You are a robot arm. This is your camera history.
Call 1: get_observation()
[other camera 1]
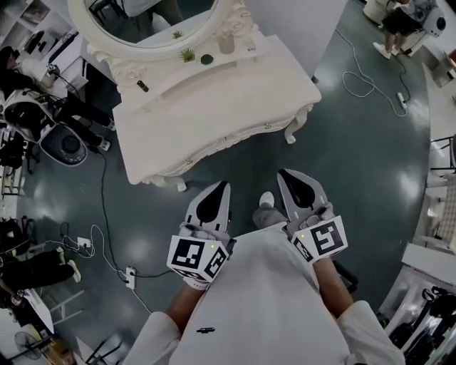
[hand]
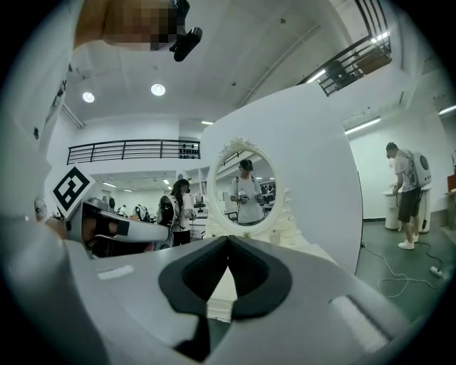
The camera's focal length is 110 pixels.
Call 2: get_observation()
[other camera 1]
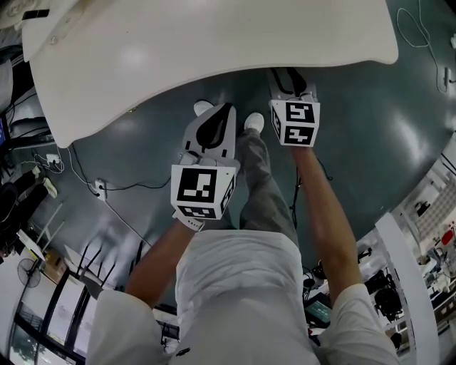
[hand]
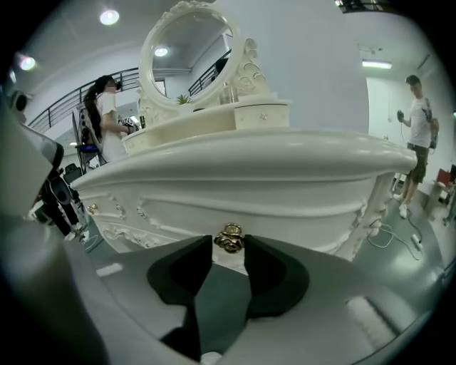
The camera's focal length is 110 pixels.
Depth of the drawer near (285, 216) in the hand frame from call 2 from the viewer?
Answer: ~0.3 feet
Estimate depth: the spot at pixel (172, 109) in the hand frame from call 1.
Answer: ~12.9 feet
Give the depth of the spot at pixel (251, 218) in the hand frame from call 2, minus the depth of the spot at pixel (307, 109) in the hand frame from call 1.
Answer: -1.9 feet
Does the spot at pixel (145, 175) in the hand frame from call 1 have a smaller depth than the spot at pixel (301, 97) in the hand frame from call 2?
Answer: Nope
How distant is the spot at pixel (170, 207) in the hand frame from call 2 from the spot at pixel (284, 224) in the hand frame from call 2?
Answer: ~0.4 feet
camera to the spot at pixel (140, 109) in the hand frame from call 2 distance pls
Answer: ~1.3 feet
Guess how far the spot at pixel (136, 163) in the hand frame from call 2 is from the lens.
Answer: ~0.3 feet
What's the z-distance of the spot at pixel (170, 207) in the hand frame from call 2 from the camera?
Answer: ~0.4 feet
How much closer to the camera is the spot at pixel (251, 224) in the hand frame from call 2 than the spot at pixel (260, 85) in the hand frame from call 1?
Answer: 11.8 feet
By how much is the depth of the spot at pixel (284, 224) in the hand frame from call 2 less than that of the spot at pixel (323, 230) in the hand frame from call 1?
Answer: 1.6 feet
